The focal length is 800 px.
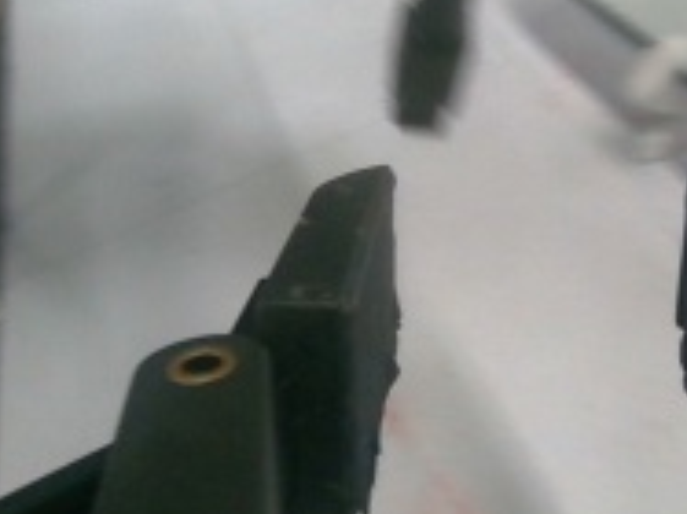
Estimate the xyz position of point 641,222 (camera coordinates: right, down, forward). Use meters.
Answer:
(0.087, -0.010, 0.223)

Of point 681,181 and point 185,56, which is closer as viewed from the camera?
point 681,181

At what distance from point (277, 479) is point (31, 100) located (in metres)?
0.355

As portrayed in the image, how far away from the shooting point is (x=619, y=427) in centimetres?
18.7

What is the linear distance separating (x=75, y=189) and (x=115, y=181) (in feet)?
0.054

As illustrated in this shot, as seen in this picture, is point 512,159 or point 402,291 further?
point 512,159

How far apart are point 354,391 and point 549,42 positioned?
0.248 m

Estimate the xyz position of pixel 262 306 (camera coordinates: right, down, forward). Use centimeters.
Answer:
(-0.7, 0.4, 7.5)

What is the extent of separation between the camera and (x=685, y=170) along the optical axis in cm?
23.0

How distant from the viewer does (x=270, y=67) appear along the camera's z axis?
340mm

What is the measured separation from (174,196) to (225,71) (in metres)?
0.075

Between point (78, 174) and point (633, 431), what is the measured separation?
235 mm

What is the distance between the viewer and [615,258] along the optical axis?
0.218 metres

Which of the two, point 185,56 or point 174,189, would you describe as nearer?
point 174,189

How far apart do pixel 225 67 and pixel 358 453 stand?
0.963 ft

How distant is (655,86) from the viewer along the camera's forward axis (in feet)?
0.705

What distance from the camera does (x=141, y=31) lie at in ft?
1.292

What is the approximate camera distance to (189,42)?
14.72 inches

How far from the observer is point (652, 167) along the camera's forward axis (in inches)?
9.25

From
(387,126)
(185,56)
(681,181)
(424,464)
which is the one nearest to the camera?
(424,464)

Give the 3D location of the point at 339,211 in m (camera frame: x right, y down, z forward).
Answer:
(0.000, -0.005, 0.093)

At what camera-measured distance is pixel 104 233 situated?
11.79 inches

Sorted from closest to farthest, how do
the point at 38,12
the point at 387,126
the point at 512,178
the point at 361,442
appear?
1. the point at 361,442
2. the point at 512,178
3. the point at 387,126
4. the point at 38,12
